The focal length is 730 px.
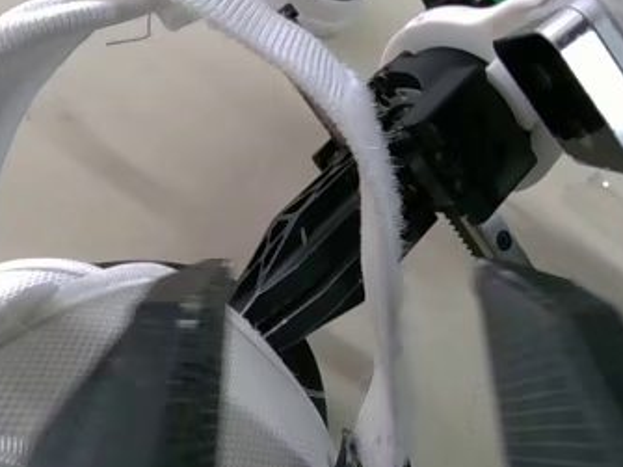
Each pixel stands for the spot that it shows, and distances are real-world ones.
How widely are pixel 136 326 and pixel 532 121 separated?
16.1cm

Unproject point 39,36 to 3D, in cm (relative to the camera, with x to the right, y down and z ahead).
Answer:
(-3.0, -2.2, 7.8)

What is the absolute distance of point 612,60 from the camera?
159 mm

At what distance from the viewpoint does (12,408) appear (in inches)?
4.04

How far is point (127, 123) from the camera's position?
10.41 inches

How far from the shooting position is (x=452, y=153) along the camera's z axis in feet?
0.655

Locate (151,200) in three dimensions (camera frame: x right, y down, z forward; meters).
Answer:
(-0.054, -0.011, 0.248)

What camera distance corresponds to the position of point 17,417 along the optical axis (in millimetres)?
102

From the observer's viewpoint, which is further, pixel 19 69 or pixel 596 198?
pixel 596 198

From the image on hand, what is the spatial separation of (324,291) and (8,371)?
0.093 metres

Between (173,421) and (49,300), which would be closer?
(173,421)

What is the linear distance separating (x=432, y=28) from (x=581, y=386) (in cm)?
17.1

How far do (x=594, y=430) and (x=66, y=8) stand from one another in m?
0.068

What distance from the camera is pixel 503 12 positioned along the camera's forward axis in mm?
202

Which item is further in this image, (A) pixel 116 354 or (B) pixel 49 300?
(B) pixel 49 300

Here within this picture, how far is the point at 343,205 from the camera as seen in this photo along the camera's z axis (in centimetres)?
19.8

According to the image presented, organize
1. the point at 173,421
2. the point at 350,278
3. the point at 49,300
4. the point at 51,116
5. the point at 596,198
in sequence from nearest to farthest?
1. the point at 173,421
2. the point at 49,300
3. the point at 350,278
4. the point at 51,116
5. the point at 596,198

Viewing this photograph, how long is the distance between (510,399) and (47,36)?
0.066 metres

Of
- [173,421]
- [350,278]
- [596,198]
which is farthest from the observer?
[596,198]

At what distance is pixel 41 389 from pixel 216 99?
0.209 meters

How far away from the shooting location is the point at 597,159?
0.600ft

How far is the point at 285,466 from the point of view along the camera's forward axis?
11.7cm

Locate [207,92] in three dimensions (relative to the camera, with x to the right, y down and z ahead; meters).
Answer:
(-0.043, -0.058, 0.301)
